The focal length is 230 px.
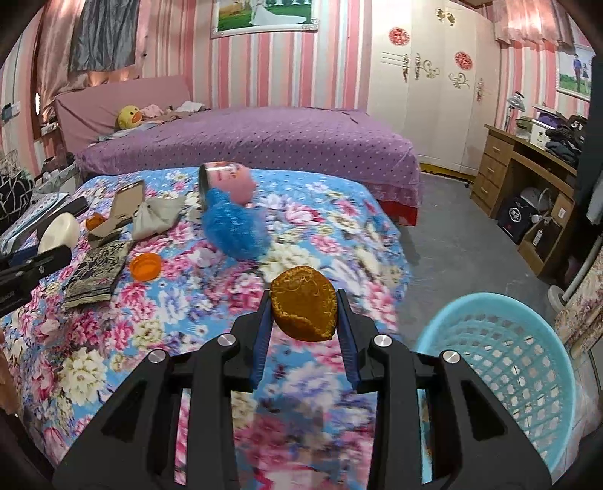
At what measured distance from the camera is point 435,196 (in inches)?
66.62

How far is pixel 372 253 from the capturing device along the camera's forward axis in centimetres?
27.4

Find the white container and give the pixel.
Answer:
[58,232]

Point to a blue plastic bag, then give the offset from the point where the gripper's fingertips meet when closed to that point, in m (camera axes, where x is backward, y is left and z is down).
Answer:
(234, 225), offset (-0.094, 0.067, -0.050)

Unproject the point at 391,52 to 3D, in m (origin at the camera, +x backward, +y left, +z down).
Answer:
(-1.562, -0.867, -1.787)

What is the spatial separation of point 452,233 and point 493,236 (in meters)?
0.421

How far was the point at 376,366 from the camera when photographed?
0.067 metres

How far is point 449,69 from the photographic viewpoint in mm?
1527

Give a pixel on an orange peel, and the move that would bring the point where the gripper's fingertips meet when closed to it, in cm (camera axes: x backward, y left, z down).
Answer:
(303, 303), offset (2.2, 0.0, -0.7)

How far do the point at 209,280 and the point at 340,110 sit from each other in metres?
2.583

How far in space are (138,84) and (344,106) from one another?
7.809 feet

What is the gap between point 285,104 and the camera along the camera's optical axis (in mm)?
2531

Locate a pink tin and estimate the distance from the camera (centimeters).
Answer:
(225,181), 28.8 centimeters

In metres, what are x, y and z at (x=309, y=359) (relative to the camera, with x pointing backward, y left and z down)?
(-0.158, -0.006, 0.089)

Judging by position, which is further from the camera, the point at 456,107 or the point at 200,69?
the point at 200,69

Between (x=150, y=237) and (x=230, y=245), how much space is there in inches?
5.88

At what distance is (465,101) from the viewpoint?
5.512 feet

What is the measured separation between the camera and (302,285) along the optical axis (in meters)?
0.111

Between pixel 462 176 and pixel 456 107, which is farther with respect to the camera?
pixel 462 176

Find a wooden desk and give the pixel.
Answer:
(528, 176)

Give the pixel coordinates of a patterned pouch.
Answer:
[98, 274]

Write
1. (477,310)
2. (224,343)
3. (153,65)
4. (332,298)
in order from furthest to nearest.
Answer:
(153,65)
(477,310)
(332,298)
(224,343)

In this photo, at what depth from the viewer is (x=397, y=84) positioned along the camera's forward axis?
1751 mm
